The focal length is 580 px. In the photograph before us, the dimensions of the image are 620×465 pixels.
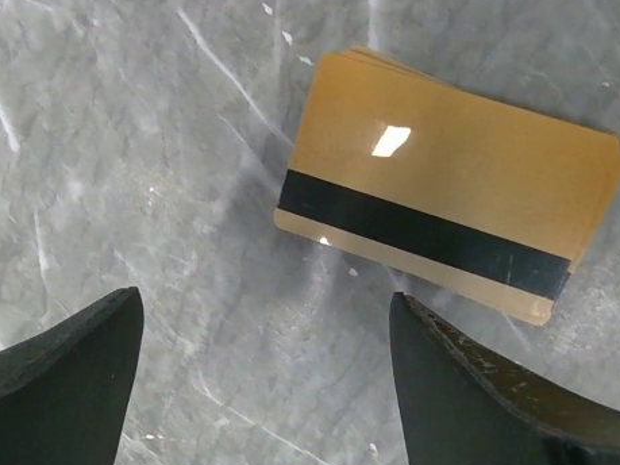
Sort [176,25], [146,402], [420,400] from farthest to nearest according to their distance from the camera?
[146,402]
[176,25]
[420,400]

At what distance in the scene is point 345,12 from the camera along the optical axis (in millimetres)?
173

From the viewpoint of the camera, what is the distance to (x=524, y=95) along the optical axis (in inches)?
6.61

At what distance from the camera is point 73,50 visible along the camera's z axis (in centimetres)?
19.3

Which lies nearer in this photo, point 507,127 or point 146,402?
point 507,127

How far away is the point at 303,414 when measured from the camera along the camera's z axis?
20.2cm

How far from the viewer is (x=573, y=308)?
0.18 m

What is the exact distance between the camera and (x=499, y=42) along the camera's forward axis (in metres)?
0.17

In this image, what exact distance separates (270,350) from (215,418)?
0.115 feet

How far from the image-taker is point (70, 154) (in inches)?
7.88

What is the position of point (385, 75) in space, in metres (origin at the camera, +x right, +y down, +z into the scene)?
(0.021, -0.045, 0.167)

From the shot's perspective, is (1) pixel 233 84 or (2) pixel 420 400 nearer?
(2) pixel 420 400

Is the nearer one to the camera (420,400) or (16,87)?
(420,400)

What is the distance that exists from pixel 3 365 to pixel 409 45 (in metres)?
0.14

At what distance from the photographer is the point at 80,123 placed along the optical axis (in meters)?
0.20

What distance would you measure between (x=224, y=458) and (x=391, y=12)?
16.2 cm

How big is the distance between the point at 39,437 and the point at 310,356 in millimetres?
116

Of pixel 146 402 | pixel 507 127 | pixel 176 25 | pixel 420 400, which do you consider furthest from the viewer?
pixel 146 402

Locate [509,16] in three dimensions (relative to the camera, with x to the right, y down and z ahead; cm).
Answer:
(5.6, -6.0, 16.5)

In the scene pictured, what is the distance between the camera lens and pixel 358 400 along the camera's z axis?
0.20 metres

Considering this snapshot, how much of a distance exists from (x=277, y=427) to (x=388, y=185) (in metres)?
0.10

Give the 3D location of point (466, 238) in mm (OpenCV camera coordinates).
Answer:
(45, 2, 172)
